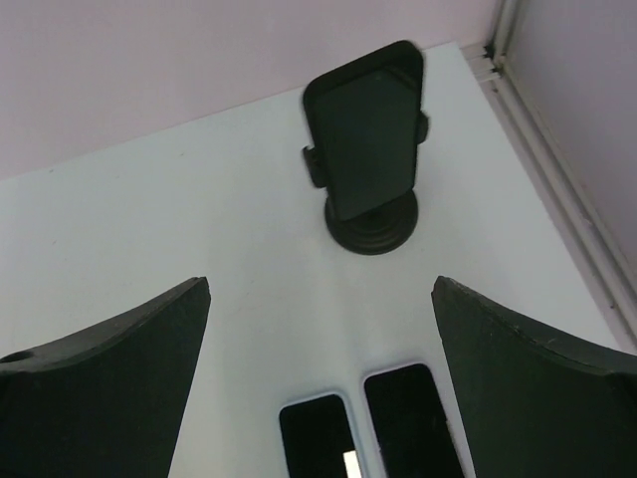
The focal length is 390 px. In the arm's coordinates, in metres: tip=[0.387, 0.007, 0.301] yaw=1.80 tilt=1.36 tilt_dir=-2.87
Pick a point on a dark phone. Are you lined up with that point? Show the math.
Dark phone: pixel (367, 128)
Spot straight below the gripper: (375, 378)
Error right in the image ~ 0.020 m (measured parallel to the ground, though from here the point appears left of the landing spot)
Error up in the image ~ 0.121 m
Image right, in the arm's axes = (cos(yaw), sin(yaw)) = (cos(1.80), sin(1.80)) = (-0.227, 0.974)
Image up, in the arm's axes = (-sin(yaw), cos(yaw)) = (-0.974, -0.227)
Move = error right * image right + error up * image up = 0.020 * (-0.227, 0.974) + 0.121 * (-0.974, -0.227) = (-0.122, -0.008) m
Goal = tip + move = (0.387, 0.007) + (-0.122, -0.008) = (0.265, -0.001) m
Distance to move = sqrt((-0.122)**2 + (-0.008)**2) = 0.122 m
Lined up (within 0.02 m)? 0.122 >= 0.02, so no
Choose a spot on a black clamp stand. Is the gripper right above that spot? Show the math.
Black clamp stand: pixel (372, 227)
Spot straight below the gripper: (375, 378)
Error right in the image ~ 0.008 m
Error up in the image ~ 0.160 m
Image right, in the arm's axes = (cos(yaw), sin(yaw)) = (cos(1.80), sin(1.80)) = (-0.227, 0.974)
Image up, in the arm's axes = (-sin(yaw), cos(yaw)) = (-0.974, -0.227)
Move = error right * image right + error up * image up = 0.008 * (-0.227, 0.974) + 0.160 * (-0.974, -0.227) = (-0.158, -0.029) m
Goal = tip + move = (0.387, 0.007) + (-0.158, -0.029) = (0.229, -0.022) m
Distance to move = sqrt((-0.158)**2 + (-0.029)**2) = 0.161 m
Lined up (within 0.02 m)? 0.161 >= 0.02, so no
